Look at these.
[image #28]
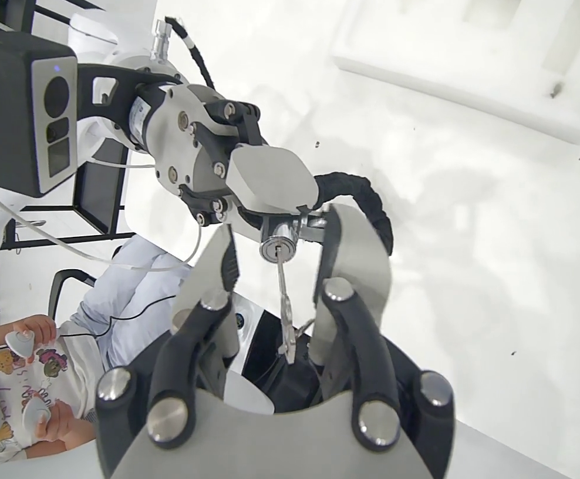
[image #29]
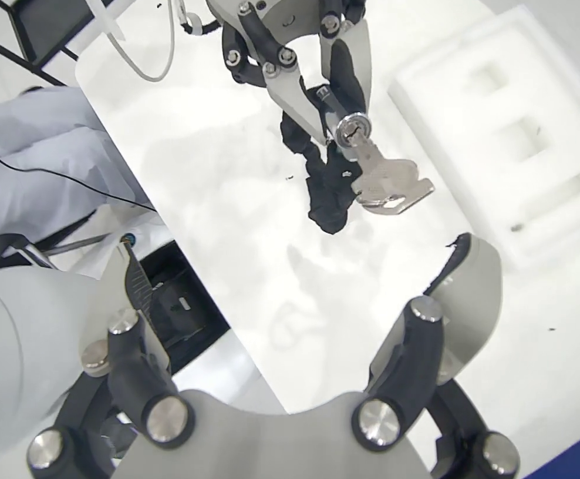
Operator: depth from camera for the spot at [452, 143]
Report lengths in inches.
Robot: 14.0
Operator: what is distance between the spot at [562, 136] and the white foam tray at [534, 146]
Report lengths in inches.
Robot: 1.5
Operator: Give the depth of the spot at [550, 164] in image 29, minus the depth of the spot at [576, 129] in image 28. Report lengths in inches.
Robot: 3.4
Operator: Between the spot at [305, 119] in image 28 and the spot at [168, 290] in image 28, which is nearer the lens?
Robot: spot at [305, 119] in image 28
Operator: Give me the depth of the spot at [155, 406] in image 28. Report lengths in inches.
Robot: 2.3
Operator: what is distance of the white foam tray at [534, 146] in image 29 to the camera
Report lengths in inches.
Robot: 13.5
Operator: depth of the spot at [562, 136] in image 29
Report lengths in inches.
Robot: 13.2
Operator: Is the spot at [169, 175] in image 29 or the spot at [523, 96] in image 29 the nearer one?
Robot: spot at [523, 96] in image 29
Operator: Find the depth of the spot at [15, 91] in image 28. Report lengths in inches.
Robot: 4.0
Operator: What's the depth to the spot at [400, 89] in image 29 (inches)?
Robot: 14.6
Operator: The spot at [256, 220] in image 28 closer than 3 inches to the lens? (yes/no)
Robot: no
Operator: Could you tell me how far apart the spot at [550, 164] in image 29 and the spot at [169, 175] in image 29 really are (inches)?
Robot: 21.8
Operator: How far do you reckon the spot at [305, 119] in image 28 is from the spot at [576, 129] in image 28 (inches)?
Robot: 12.7
